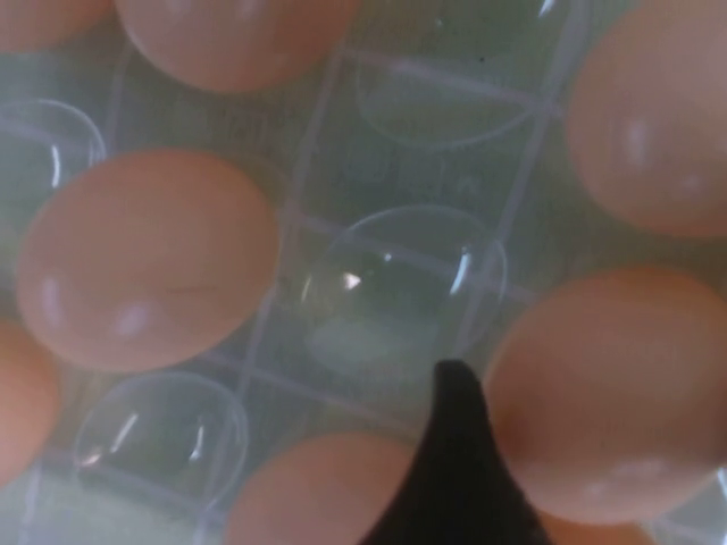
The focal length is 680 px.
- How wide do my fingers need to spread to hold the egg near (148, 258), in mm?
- Just about 53 mm.
